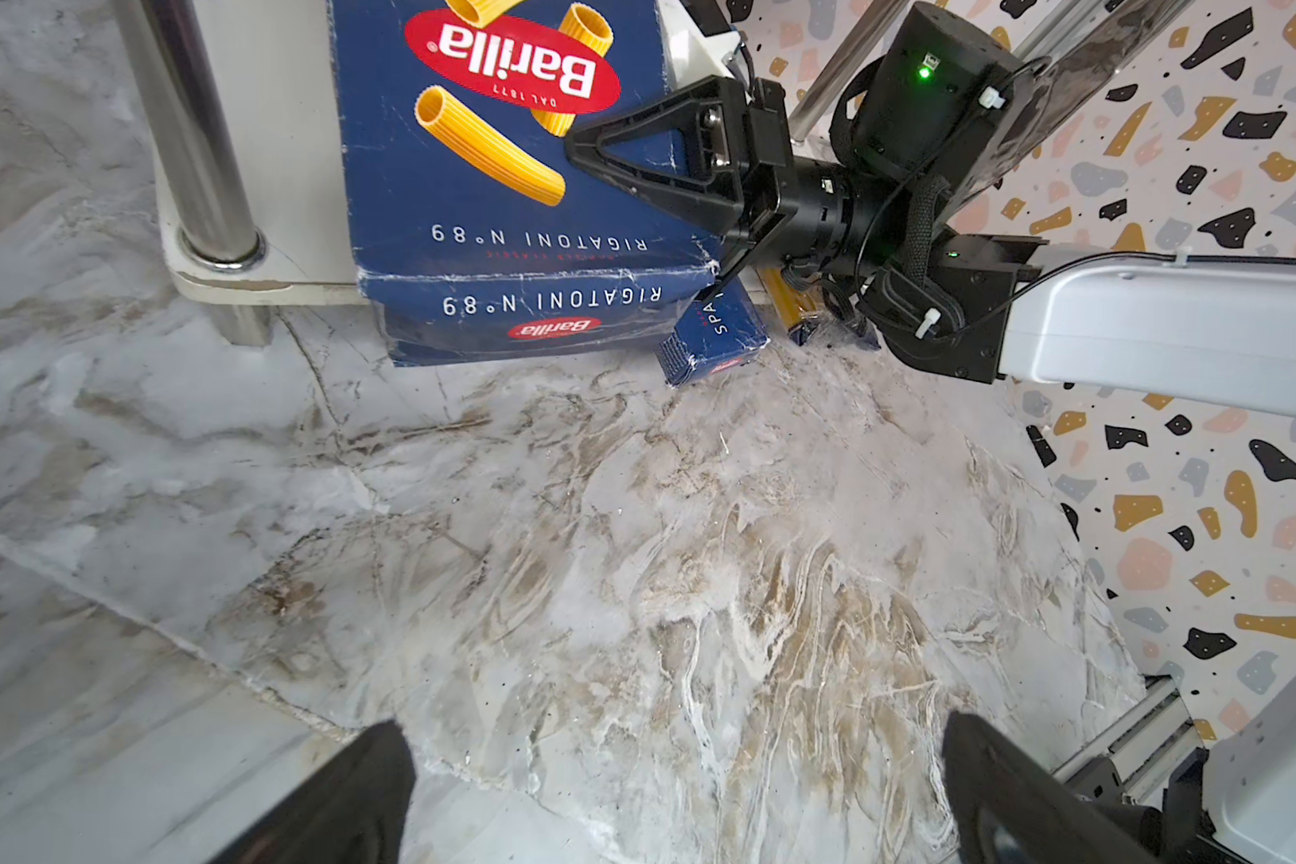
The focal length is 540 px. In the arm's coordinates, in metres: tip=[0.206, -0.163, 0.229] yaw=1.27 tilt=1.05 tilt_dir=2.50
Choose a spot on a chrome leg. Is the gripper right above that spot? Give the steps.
Chrome leg: pixel (189, 112)
Where the gripper would land: (458, 750)
Gap right in the image ≈ -0.138 m
Gap up in the image ≈ 0.171 m
Image right, in the arm's axes = (cos(yaw), sin(yaw)) = (cos(1.27), sin(1.27)) = (0.296, 0.955)
Image up, in the arm's axes = (-sin(yaw), cos(yaw)) = (-0.955, 0.296)
Move = gap right × image right + gap up × image up = -0.138 × (0.296, 0.955) + 0.171 × (-0.955, 0.296) = (-0.204, -0.081) m
Goal = tip + move = (0.206, -0.163) + (-0.204, -0.081) = (0.002, -0.244) m
Distance to move = √((-0.204)² + (-0.081)²) = 0.219 m
Lined up (within 0.02 m)? 0.219 ≥ 0.02, so no
